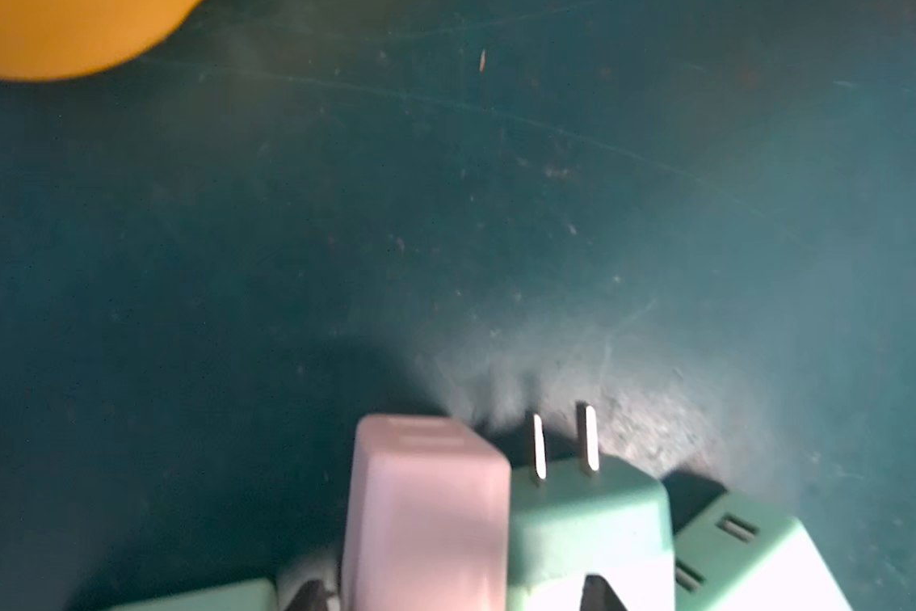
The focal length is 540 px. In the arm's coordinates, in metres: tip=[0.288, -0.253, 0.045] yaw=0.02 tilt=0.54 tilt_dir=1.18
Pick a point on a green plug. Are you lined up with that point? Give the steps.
Green plug: at (590, 517)
Going straight down, the gripper lands at: (455, 573)
Gap right in the image ~ 0.028 m
Gap up in the image ~ 0.004 m
Image right, in the arm's axes = (cos(yaw), sin(yaw)) = (cos(0.02), sin(0.02)) = (1.000, 0.020)
Image up, in the arm's axes = (-sin(yaw), cos(yaw)) = (-0.020, 1.000)
Move = gap right * image right + gap up * image up = 0.028 * (1.000, 0.020) + 0.004 * (-0.020, 1.000) = (0.028, 0.005) m
Goal = tip + move = (0.288, -0.253) + (0.028, 0.005) = (0.316, -0.248) m
Length of the move = sqrt(0.028**2 + 0.005**2) = 0.028 m
Lined up (within 0.02 m)? 0.028 >= 0.02, so no
